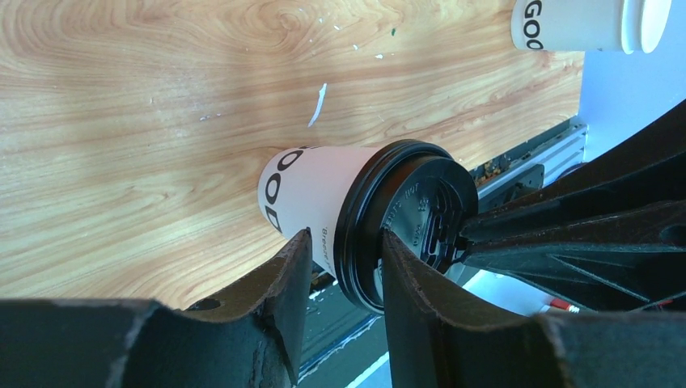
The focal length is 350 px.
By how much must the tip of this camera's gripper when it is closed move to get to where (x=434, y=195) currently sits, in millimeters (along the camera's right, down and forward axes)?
(42, -18, 16)

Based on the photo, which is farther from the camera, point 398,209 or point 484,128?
point 484,128

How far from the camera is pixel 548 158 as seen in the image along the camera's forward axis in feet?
1.853

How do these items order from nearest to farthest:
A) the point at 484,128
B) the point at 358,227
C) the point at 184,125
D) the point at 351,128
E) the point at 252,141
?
the point at 358,227 → the point at 184,125 → the point at 252,141 → the point at 351,128 → the point at 484,128

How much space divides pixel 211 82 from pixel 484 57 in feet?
0.985

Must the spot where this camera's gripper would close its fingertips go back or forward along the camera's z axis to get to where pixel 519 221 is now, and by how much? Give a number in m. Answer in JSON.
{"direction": "forward", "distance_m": 0.019}

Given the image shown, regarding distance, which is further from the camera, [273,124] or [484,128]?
[484,128]

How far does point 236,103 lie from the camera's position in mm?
213

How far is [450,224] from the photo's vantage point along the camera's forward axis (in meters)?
0.177

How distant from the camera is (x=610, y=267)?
0.513 feet

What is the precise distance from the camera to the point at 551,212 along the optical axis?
0.529 feet

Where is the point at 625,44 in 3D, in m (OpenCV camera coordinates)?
(0.264, -0.146, 0.330)

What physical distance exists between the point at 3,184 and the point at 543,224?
247 millimetres

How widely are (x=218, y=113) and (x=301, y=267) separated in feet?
0.444

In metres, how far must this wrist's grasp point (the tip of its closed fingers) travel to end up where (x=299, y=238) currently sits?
0.026

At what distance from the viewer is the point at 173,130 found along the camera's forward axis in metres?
0.193

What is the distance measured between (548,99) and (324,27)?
41.6 cm

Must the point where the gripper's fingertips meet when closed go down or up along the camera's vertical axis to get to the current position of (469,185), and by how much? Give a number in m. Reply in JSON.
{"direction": "up", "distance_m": 0.023}

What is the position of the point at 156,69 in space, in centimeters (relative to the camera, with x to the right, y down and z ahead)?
(-10.1, -6.7, 18.1)

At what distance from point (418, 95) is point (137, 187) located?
0.784 feet

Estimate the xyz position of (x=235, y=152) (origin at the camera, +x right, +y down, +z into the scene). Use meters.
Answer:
(-0.071, -0.028, 0.219)

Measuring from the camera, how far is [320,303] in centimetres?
29.7

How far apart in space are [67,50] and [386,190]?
0.516ft

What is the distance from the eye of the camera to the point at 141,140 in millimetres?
184

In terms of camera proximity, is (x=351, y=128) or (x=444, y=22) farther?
(x=444, y=22)

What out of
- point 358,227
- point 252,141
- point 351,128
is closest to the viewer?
point 358,227

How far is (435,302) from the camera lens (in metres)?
0.077
